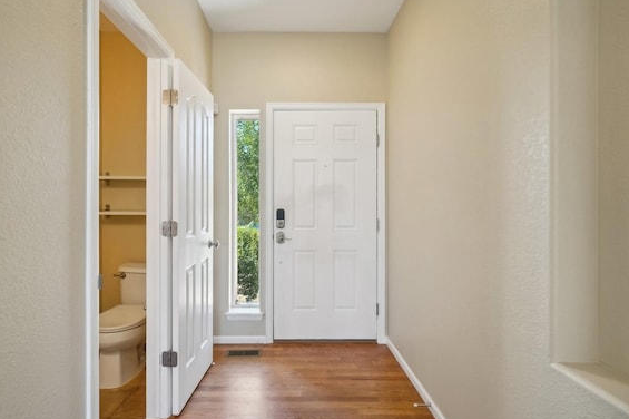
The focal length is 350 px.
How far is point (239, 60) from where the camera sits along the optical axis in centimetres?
300

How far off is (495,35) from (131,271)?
2.65 m

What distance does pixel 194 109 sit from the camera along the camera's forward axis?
2217 millimetres

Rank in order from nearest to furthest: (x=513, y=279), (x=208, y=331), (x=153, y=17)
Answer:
(x=513, y=279) → (x=153, y=17) → (x=208, y=331)

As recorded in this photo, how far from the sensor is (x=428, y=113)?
215cm

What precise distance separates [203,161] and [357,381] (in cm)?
182

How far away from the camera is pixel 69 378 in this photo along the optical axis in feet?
3.55

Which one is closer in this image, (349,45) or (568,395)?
(568,395)

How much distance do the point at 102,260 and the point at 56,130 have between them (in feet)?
6.82

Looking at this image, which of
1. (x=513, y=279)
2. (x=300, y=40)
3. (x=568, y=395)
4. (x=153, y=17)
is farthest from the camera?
(x=300, y=40)

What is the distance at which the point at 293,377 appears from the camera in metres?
2.43

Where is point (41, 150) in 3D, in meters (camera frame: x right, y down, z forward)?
(-0.76, -0.16, 0.95)

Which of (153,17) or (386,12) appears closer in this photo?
(153,17)

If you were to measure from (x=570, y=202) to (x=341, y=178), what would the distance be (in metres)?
2.04

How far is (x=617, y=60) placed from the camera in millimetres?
1010

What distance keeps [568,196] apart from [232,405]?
6.55 ft

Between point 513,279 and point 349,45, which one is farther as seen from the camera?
point 349,45

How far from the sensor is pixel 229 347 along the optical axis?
294 cm

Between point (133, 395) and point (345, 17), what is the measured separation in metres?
3.04

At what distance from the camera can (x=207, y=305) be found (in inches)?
99.1

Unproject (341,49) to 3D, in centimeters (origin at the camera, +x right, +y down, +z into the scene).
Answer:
(22, -137, 304)

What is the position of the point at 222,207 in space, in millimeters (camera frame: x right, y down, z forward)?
(-787, -15, 2976)

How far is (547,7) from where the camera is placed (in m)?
1.09
